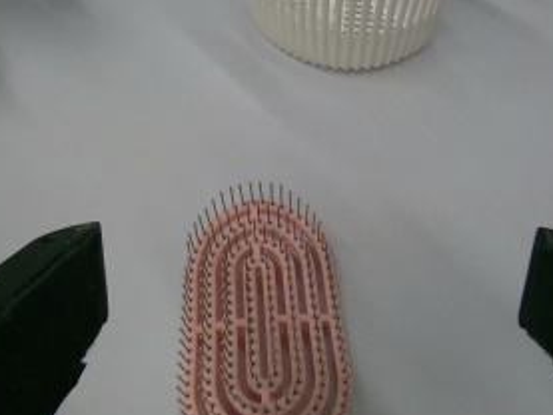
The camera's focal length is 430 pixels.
Point column 236, row 252 is how far from the camera (centimeters)?
Answer: 21.2 centimeters
For the log: distance between point column 236, row 252 and point column 502, row 270 (centimeters)?
Answer: 12.9 centimeters
I want to know how far point column 522, row 86 is from the camera. Give it in centimeters.
Answer: 28.0 centimeters
